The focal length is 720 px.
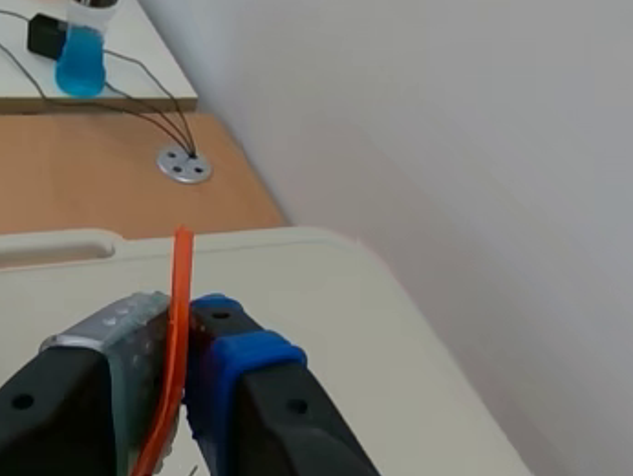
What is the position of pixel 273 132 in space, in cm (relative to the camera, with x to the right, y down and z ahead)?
(-5.9, -13.8, 97.0)

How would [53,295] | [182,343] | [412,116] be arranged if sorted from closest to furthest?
1. [182,343]
2. [53,295]
3. [412,116]

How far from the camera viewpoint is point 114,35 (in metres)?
1.118

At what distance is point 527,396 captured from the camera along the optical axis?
66.9 cm

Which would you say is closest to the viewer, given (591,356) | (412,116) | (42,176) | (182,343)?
(182,343)

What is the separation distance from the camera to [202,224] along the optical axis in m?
0.888

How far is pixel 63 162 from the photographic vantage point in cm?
88.2

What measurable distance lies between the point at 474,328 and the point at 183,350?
2.055 ft

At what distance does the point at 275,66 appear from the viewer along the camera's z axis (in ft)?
3.121

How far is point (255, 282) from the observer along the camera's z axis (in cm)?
52.5

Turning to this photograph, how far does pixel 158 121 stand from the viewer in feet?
3.318

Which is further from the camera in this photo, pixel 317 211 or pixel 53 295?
pixel 317 211

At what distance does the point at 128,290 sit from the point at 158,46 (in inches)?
29.55

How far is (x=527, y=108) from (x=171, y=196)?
17.65 inches

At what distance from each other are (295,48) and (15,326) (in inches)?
23.21

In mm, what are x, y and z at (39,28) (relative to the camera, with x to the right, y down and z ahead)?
(-385, -291, 990)

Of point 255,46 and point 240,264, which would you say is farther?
point 255,46

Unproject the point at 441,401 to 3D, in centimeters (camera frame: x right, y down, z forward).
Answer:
(8.7, 11.5, 50.3)

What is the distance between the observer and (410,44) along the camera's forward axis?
0.754m

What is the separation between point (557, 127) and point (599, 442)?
26.7 cm

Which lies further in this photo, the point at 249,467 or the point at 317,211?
the point at 317,211

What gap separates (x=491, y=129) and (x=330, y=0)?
28.2cm

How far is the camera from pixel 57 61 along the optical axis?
100.9cm
